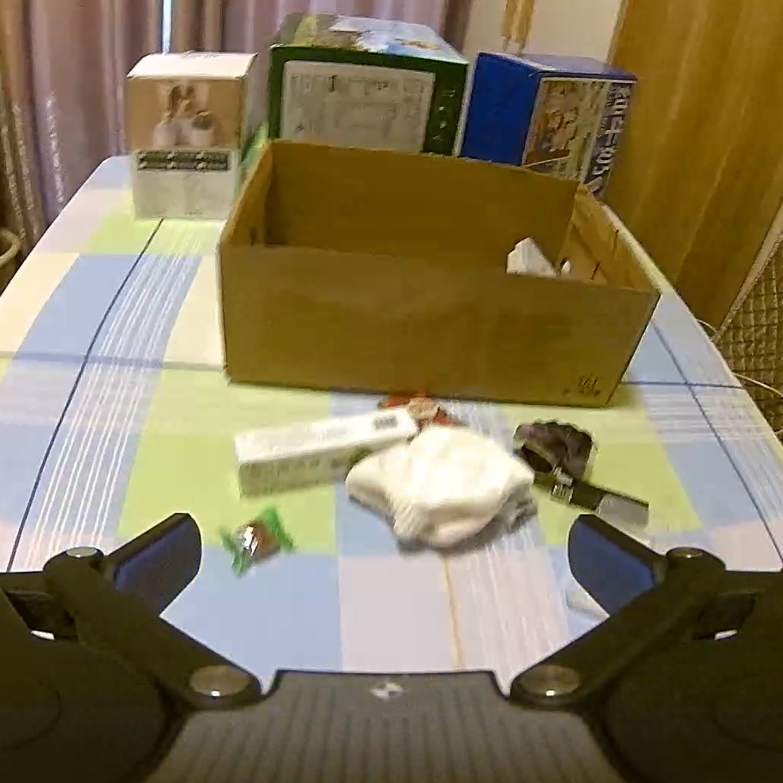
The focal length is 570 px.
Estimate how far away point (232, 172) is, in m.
0.606
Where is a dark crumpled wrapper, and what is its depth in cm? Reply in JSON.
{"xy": [552, 442], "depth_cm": 40.7}
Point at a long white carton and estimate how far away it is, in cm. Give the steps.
Position in the image: (318, 451)
Opposite edges: (237, 465), (414, 435)
Size in the image = sqrt((414 - 237)^2 + (465 - 435)^2) = 180 px
True size ≈ 12.4 cm
Depth = focal length * true size / size in the image = 570 * 12.4 / 180 = 39.3 cm
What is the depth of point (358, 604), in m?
0.332
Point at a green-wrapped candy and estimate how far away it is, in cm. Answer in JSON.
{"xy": [255, 537], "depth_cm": 34.1}
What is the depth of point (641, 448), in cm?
46.5
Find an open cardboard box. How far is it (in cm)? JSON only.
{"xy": [430, 324], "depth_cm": 42.2}
